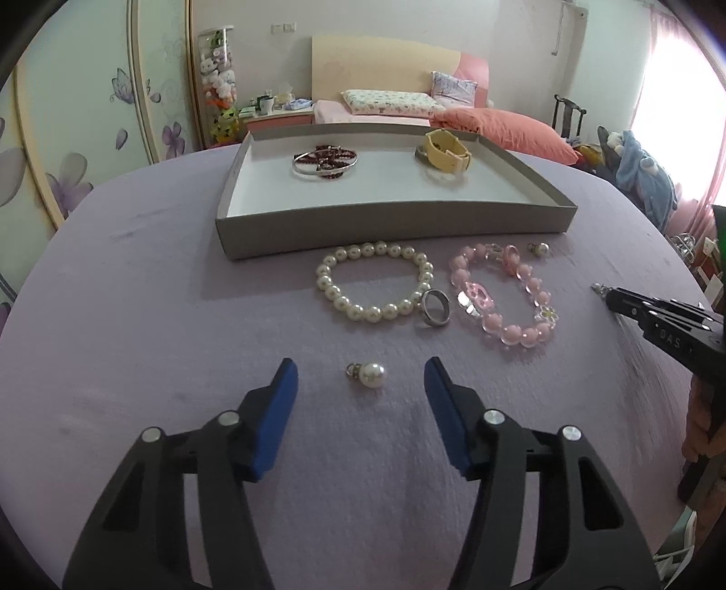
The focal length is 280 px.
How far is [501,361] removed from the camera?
5.59 inches

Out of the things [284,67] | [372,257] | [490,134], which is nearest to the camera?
[372,257]

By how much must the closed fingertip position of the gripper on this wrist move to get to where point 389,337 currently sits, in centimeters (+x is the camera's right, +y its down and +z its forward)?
(1.5, -1.3, 1.9)

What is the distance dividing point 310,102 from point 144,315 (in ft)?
6.588

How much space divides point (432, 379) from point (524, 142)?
138.6cm

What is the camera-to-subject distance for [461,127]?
3.714 feet

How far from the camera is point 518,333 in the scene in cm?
14.5

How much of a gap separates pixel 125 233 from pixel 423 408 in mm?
302

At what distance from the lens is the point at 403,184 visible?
0.262 meters

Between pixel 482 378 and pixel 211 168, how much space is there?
358 mm

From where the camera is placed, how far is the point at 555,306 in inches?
6.77

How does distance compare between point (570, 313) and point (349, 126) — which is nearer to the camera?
point (570, 313)

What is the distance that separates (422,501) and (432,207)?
174 millimetres

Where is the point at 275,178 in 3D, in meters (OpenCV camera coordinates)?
(-0.089, -0.121, 0.259)

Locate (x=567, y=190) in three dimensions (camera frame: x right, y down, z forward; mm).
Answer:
(337, -173, 341)

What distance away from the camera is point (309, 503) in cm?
9.1

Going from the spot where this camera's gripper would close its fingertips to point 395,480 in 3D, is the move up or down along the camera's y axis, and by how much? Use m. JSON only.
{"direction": "down", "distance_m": 0.045}

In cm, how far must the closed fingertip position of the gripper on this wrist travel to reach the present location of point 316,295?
5.6

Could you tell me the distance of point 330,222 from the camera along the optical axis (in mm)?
173

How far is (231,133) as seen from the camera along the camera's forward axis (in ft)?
5.128

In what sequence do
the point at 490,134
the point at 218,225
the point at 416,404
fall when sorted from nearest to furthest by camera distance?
the point at 416,404 < the point at 218,225 < the point at 490,134

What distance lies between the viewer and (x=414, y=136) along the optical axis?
0.332 meters

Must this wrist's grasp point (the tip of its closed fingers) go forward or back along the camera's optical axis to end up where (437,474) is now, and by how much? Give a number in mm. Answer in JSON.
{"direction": "back", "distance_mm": 28}

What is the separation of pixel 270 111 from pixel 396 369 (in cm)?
195.5

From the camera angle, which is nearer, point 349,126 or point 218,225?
point 218,225

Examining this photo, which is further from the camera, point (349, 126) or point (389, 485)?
point (349, 126)

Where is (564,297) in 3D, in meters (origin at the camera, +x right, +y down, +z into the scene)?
(0.160, 0.001, 0.179)
